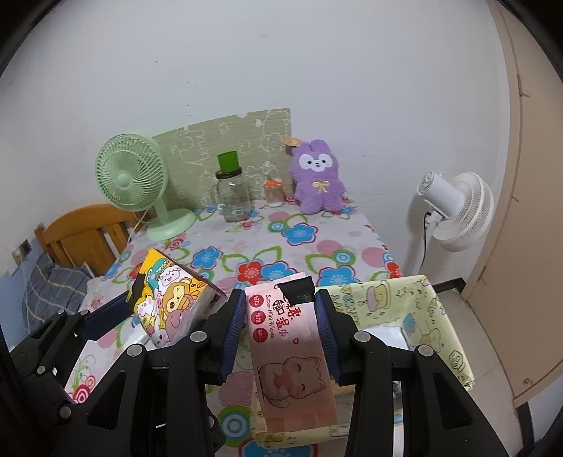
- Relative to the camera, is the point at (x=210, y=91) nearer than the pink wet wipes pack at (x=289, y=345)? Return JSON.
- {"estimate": false}
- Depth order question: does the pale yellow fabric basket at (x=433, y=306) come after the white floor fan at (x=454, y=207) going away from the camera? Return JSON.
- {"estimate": false}
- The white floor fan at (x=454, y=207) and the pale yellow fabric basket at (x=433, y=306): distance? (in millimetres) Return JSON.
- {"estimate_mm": 538}
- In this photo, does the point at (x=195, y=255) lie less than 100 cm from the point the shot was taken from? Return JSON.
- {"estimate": true}
